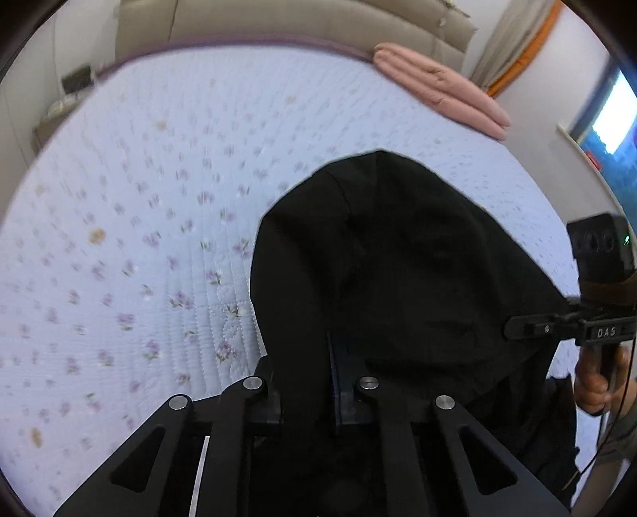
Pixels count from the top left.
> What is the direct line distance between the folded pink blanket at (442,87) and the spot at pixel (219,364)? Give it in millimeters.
Close to 1067 mm.
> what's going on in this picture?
a gripper is holding up a piece of black fabric over a bed with a white floral cover, and a hand holding another device is visible on the right.
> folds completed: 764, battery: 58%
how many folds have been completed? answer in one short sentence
764 folds have been completed.
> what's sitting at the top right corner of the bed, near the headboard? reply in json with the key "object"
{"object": "folded pink blanket"}
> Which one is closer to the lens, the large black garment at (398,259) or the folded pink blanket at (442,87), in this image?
The large black garment is closest.
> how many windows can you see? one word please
one
